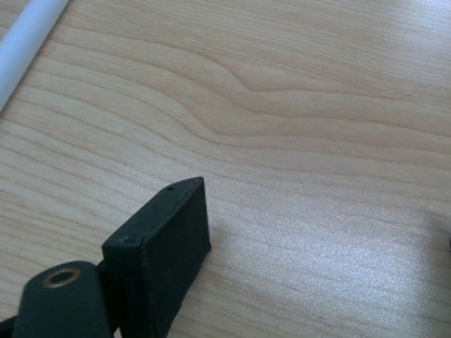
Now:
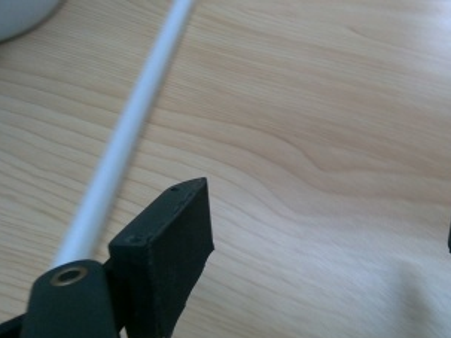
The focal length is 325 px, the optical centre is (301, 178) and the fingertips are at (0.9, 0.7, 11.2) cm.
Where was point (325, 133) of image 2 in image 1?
[259, 53]
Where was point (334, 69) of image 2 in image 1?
out of view
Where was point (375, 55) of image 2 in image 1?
out of view
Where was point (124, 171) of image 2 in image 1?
[12, 91]
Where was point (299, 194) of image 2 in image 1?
[223, 114]
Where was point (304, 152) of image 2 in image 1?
[233, 72]
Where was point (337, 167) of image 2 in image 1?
[270, 87]
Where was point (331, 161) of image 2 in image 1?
[264, 81]
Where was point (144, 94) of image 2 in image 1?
[46, 8]
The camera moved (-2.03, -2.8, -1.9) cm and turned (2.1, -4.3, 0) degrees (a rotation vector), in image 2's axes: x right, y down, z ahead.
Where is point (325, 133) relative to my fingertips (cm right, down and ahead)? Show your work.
In image 1: (259, 53)
Lens distortion: small
With the camera's turn undone = (259, 53) rotated by (-2.1, 4.3, 0) degrees = (284, 67)
Shift in y = 67 - 133 = -66 px
Pixels from centre = 67 - 178 = -111 px
Depth = (focal length × move down - pixels from centre × move ahead) / shift = (325 × (-2.8) - (-111) × (-1.9)) / (-66) = (-910 - 210.9) / (-66) = -1120.9 / (-66) = 17.0 cm
Right of the camera = (x - centre x) × depth / focal length = (325 - 301) × 17.0 / 325 = 1.3 cm
Down from the camera = (y - centre y) × depth / focal length = (133 - 178) × 17.0 / 325 = -2.4 cm
Offset = (right, down, depth) - fingertips = (1.3, -2.4, 17.0) - (0.9, 0.7, 11.2) = (0.4, -3.1, 5.8) cm
Between the fingers? no
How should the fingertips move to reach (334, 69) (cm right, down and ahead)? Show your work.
In image 1: out of view, so can't triangulate
Depth by eye ≈ 19.3 cm
Right of the camera = (x - centre x) × depth / focal length = (334 - 301) × 19.3 / 325 = 2.0 cm
Down from the camera = (y - centre y) × depth / focal length = (69 - 178) × 19.3 / 325 = -6.5 cm
Offset = (right, down, depth) - fingertips = (2.0, -6.5, 19.3) - (0.9, 0.7, 11.2) = (1.1, -7.2, 8.1) cm
Between the fingers? no
